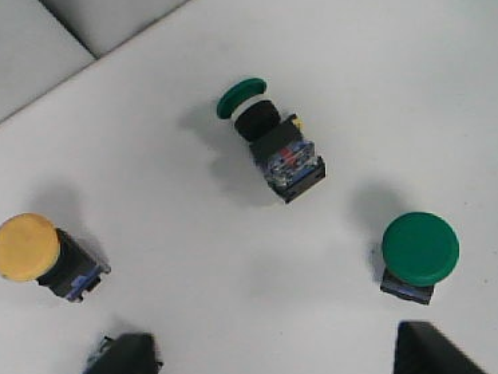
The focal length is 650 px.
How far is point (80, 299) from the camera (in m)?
0.42
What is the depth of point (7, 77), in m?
0.43
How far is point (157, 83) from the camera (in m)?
0.46
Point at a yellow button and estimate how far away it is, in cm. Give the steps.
Location: (23, 248)
Opposite edges: (25, 213), (25, 280)
Span in pixels = 280 - 213 = 67 px
Real span ≈ 3.6 cm
Depth = focal length · real span / span in pixels = 650 · 3.6 / 67 = 34.9 cm
